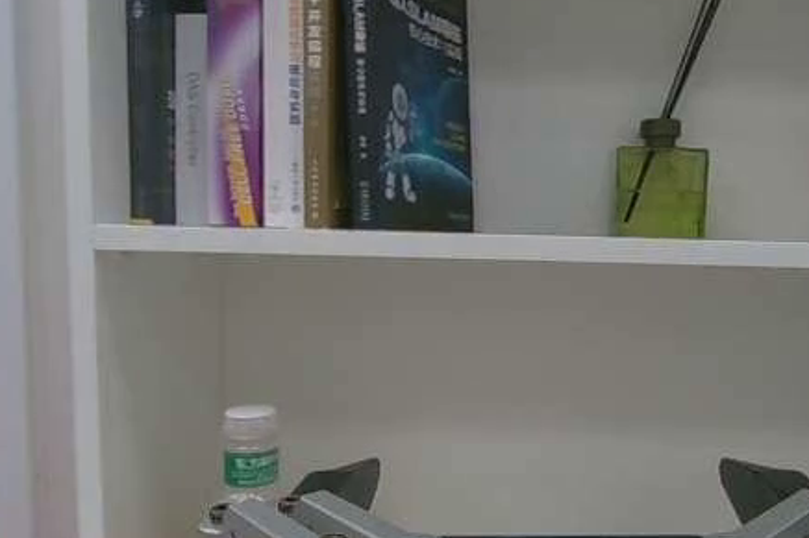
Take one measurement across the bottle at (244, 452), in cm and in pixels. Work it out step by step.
True size ≈ 4.0 cm
Edges: (224, 452), (278, 452)
Apparent size = 278 − 224 = 54 px
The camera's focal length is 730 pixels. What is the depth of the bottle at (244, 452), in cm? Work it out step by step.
Distance = focal length × true size ÷ apparent size = 730 × 4.0 ÷ 54 = 54.1 cm
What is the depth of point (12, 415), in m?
0.77
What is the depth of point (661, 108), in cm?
74.4
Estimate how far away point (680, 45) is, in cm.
73.7
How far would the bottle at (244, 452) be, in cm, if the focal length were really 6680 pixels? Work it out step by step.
Distance = focal length × true size ÷ apparent size = 6680 × 4.0 ÷ 54 = 494.8 cm
